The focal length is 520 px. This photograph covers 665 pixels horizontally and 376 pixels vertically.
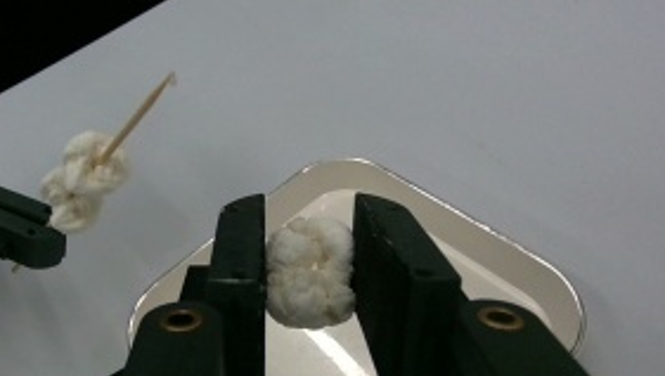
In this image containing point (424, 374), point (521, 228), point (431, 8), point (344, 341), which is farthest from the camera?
point (431, 8)

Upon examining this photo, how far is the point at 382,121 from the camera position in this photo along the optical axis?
1.059ft

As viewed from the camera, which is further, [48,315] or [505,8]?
[505,8]

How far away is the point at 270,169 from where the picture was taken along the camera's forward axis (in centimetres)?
31.1

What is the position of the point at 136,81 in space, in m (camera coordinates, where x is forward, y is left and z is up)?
(0.421, 0.167, 0.091)

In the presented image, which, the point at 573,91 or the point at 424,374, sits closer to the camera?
the point at 424,374

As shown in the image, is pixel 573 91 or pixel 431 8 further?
pixel 431 8

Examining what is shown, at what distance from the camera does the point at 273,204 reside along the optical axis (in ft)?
0.884

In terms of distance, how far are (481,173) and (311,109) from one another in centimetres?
12.1

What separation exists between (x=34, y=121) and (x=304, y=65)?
0.235 meters

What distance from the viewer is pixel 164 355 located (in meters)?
0.060

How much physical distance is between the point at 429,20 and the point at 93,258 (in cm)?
28.7

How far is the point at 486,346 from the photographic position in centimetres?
6.5

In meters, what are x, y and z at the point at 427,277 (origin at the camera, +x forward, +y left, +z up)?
(0.074, -0.013, -0.013)

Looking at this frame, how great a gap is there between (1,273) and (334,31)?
294 millimetres

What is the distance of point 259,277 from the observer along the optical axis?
0.074 meters

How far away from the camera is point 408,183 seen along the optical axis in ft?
0.853

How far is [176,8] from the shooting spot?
1.682 feet

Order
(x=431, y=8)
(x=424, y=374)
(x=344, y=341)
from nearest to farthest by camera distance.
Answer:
(x=424, y=374) < (x=344, y=341) < (x=431, y=8)

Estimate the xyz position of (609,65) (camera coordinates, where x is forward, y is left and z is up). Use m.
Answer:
(0.319, -0.157, 0.070)

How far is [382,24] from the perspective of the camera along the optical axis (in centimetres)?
40.3

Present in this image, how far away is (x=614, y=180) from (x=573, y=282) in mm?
63

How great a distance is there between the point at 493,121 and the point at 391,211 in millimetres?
226
